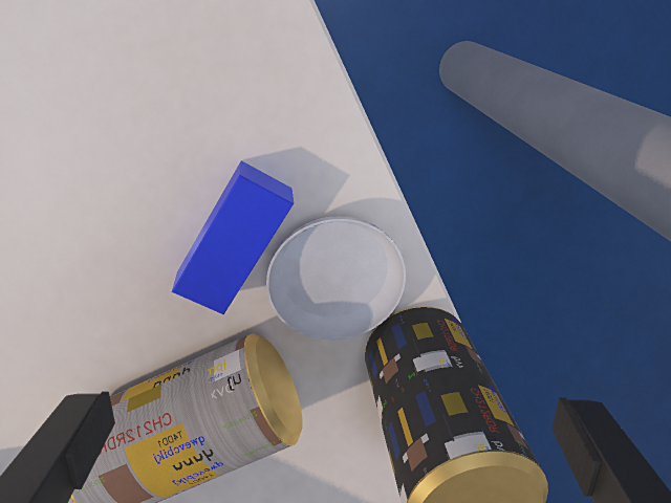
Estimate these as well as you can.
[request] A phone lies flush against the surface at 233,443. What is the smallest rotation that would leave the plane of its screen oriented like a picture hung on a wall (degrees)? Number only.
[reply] 86
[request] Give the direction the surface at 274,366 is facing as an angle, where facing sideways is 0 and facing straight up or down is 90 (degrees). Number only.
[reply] 0
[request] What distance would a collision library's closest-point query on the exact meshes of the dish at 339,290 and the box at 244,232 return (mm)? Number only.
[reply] 7
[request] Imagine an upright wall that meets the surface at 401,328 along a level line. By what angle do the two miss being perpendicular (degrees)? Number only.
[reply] 90
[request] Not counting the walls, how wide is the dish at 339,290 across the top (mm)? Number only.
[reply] 75
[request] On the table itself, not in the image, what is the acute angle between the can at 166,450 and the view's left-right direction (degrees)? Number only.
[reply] 24
